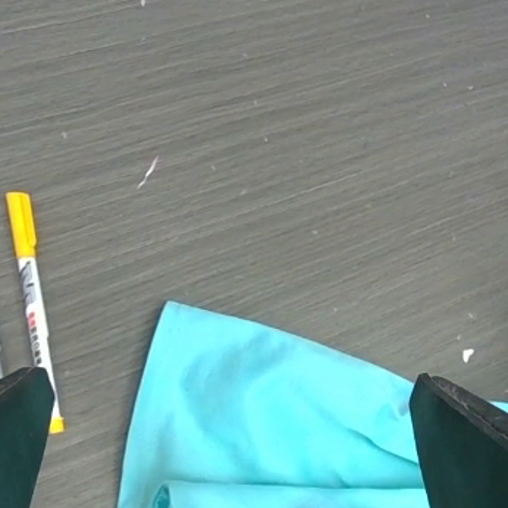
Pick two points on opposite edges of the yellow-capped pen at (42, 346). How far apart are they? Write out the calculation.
Physical size ~ 13.9 cm
Endpoints: (16, 191), (57, 431)
Size in pixels = sqrt((57 - 16)**2 + (431 - 191)**2) = 243 px
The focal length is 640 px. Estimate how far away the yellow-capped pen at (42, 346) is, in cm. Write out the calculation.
Distance from the camera = focal length * physical size / size in pixels = 640 * 13.9 / 243 = 36.6 cm
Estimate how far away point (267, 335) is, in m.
0.373
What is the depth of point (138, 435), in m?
0.353
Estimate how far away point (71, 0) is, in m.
0.410
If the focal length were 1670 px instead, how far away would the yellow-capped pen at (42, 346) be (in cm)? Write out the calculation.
Distance from the camera = focal length * physical size / size in pixels = 1670 * 13.9 / 243 = 95.5 cm
